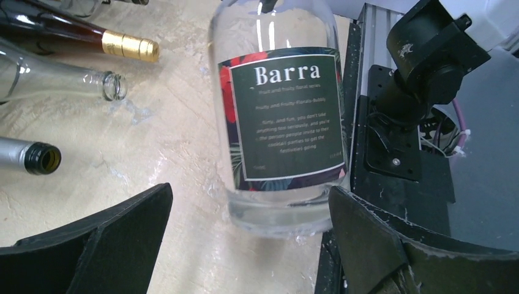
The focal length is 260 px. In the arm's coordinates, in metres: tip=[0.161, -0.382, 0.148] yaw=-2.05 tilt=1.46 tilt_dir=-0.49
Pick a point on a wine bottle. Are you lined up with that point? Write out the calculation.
Wine bottle: at (33, 157)
Spot straight below the gripper: (247, 210)
Gap right in the image ≈ -0.182 m
Gap up in the image ≈ 0.054 m
Image right, in the arm's axes = (cos(yaw), sin(yaw)) = (cos(-2.05), sin(-2.05)) = (-0.461, -0.887)
Image up, in the arm's axes = (-sin(yaw), cos(yaw)) = (0.887, -0.461)
Move = gap right × image right + gap up × image up = -0.182 × (-0.461, -0.887) + 0.054 × (0.887, -0.461) = (0.132, 0.137) m
Target = tip + move = (0.161, -0.382) + (0.132, 0.137) = (0.293, -0.245) m
Distance to move = √(0.132² + 0.137²) = 0.190 m
Lined up (within 0.02 m)? 0.190 ≥ 0.02, so no
